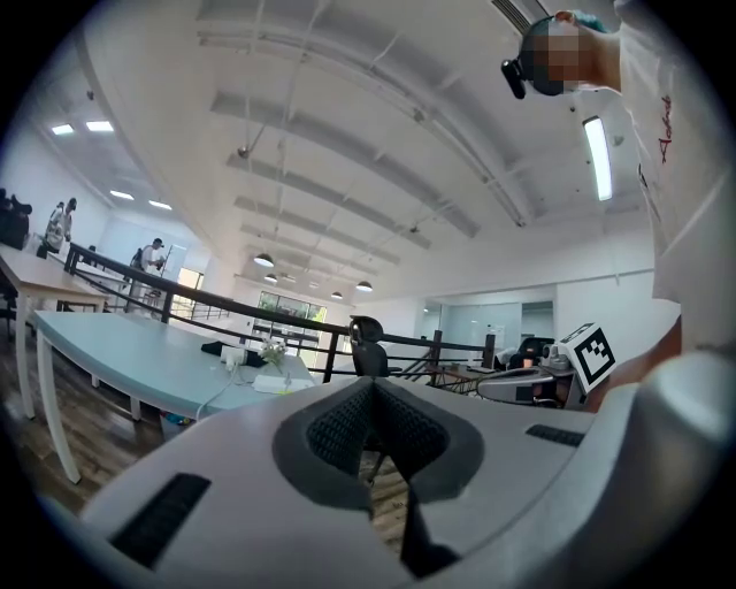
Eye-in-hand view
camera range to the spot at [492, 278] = 325 centimetres
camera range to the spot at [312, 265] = 684 centimetres
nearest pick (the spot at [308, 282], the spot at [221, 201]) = The spot at [221, 201]
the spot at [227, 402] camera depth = 35 centimetres
